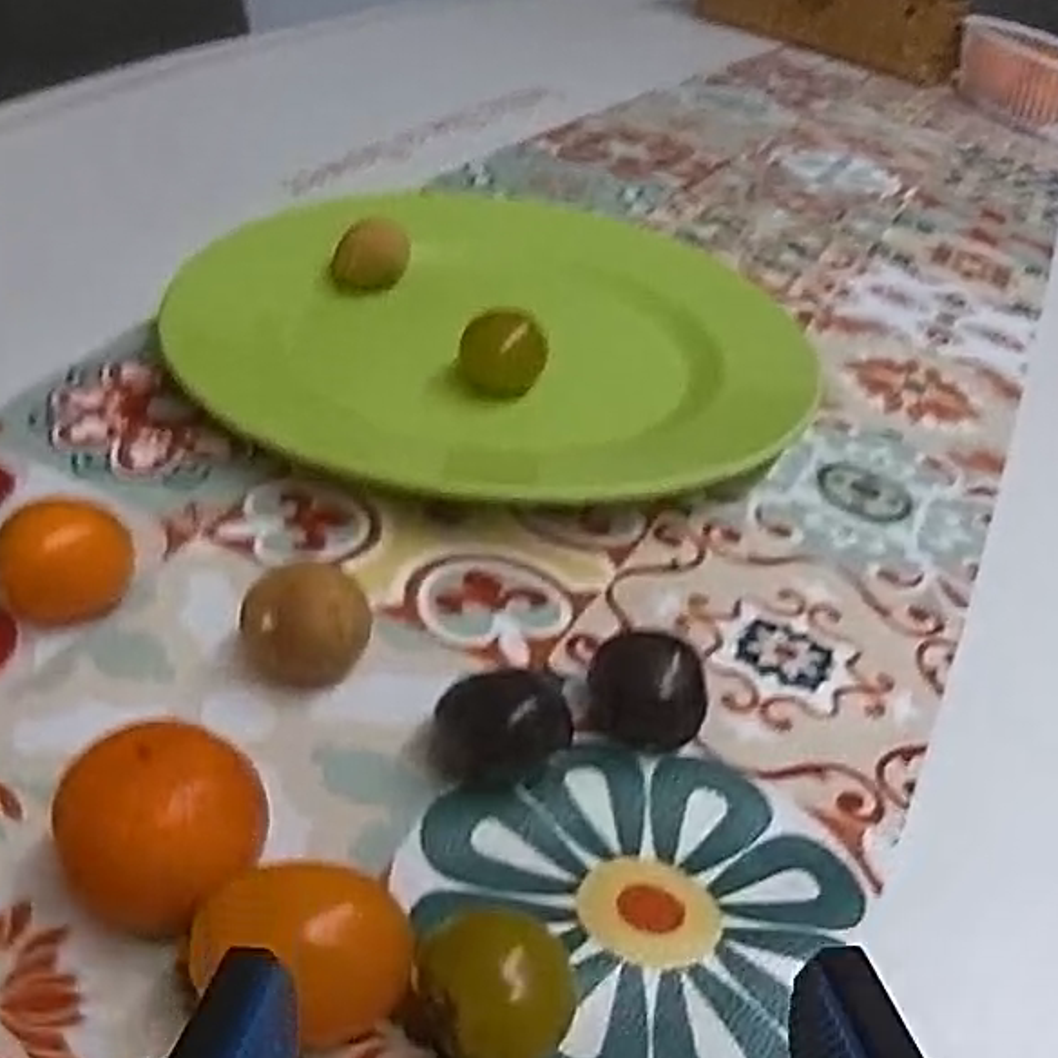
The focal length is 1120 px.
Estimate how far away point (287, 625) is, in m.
0.24
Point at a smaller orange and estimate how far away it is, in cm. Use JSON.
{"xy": [58, 553], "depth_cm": 24.3}
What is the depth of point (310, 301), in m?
0.38
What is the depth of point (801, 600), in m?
0.30
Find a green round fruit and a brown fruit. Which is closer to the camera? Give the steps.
Green round fruit: at (491, 1002), depth ≈ 17.7 cm
Brown fruit: at (301, 625), depth ≈ 23.8 cm
Depths: 17.7 < 23.8
Closer to the camera: green round fruit
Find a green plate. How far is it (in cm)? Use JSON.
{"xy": [683, 381], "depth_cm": 36.7}
